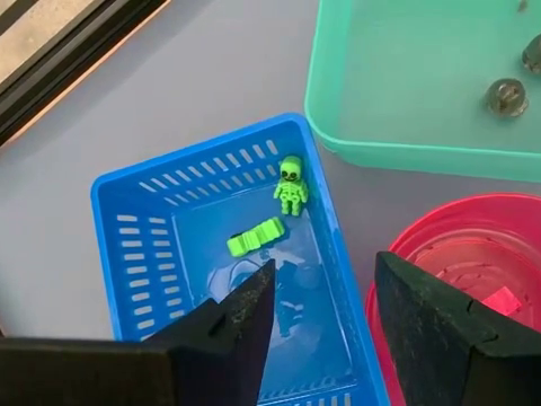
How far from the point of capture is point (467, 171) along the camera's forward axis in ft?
0.616

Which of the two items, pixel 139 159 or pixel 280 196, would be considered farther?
pixel 139 159

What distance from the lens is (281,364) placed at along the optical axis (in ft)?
0.675

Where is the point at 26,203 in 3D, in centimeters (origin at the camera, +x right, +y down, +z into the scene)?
(-17.1, 0.0, 26.0)

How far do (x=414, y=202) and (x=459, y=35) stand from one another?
0.341ft

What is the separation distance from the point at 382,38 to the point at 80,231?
0.759ft

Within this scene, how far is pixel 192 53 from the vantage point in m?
0.249

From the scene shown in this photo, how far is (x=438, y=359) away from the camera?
0.068 m

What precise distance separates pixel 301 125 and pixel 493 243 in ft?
0.392

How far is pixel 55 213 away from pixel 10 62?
112mm

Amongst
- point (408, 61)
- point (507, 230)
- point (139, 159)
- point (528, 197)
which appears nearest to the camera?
point (528, 197)

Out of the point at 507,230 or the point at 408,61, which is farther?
the point at 408,61

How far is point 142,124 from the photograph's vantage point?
9.81 inches

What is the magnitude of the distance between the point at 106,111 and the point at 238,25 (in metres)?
0.108

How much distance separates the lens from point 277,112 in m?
0.230

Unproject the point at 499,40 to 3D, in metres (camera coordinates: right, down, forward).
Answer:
(0.133, -0.095, 0.207)

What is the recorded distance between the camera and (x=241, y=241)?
209 millimetres

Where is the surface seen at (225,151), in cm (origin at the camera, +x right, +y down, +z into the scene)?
(-2.2, -2.5, 18.2)

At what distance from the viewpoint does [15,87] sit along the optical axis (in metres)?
0.258

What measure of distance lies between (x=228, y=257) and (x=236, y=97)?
0.336 ft

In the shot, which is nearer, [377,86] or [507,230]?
[507,230]

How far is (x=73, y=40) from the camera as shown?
0.252m

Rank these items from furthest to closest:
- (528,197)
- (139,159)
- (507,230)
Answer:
(139,159), (507,230), (528,197)
